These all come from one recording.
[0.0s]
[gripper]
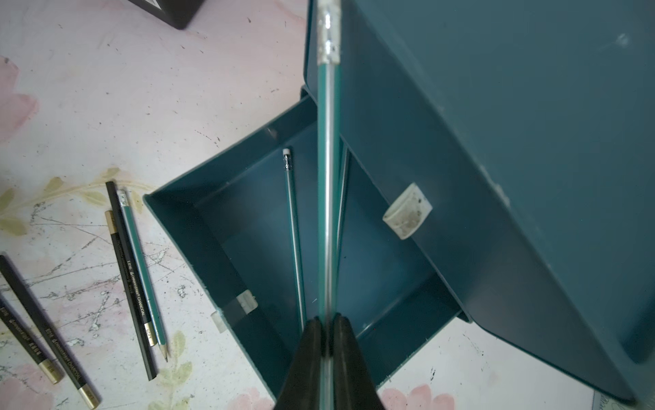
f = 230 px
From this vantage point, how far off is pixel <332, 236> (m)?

About 0.085 meters.

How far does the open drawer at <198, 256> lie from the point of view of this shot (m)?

About 0.155 meters.

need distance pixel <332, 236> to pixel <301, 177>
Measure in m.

About 0.139 meters.

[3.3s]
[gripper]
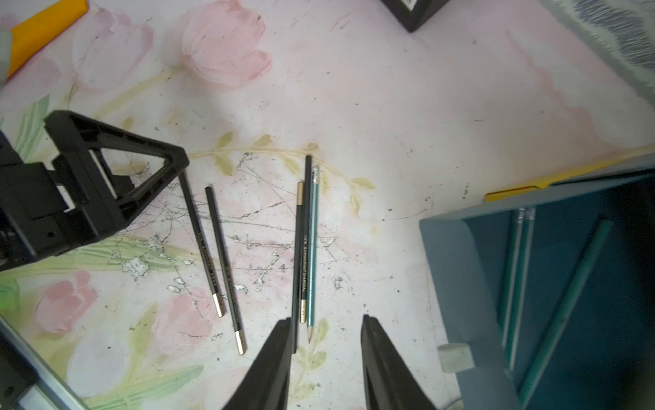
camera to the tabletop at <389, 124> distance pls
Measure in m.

About 0.284 meters.

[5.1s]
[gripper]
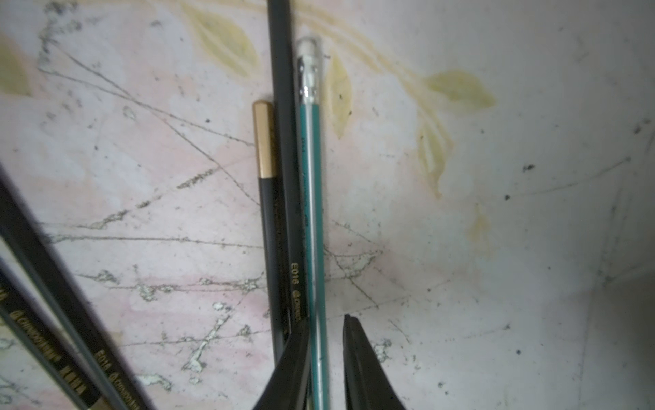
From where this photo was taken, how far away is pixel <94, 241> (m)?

About 0.093 meters.

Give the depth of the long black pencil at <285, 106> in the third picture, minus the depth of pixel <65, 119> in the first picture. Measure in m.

-0.184 meters.

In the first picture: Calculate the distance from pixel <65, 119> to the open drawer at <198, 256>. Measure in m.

About 0.271 meters.

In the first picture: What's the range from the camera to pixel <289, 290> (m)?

About 0.208 meters.

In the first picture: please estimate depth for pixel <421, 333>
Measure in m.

About 0.165 meters.

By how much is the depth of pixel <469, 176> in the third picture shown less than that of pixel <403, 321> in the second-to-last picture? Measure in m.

0.170 meters.

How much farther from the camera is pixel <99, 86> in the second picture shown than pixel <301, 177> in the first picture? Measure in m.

0.053 meters.

